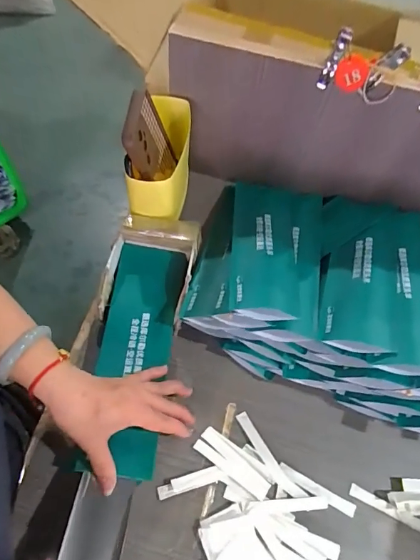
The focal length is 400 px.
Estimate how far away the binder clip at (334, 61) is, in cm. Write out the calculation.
Edge pixels: (350, 28), (321, 90)
Real span ≈ 7.5 cm
Apparent span = √((350 − 321)² + (90 − 28)²) = 68 px
Depth = focal length × real span ÷ apparent span = 400 × 7.5 ÷ 68 = 44.1 cm
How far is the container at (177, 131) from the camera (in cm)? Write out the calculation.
Edge pixels: (160, 94), (155, 219)
Real span ≈ 16.2 cm
Apparent span = √((160 − 155)² + (219 − 94)²) = 125 px
Depth = focal length × real span ÷ apparent span = 400 × 16.2 ÷ 125 = 51.8 cm
